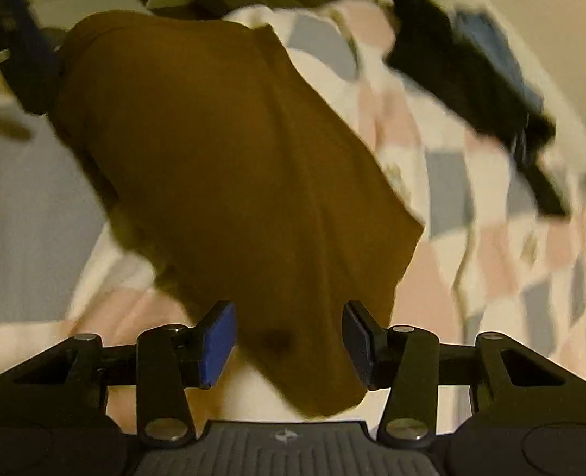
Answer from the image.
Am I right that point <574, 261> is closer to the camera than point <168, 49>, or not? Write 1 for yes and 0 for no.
0
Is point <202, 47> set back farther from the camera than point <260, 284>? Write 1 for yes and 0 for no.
1
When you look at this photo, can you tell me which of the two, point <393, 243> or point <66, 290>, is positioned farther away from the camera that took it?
point <393, 243>
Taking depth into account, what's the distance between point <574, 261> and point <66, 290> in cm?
about 91.2 centimetres
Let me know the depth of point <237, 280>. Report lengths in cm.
about 22.6 centimetres
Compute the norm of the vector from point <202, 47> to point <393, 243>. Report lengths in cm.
about 20.7 centimetres
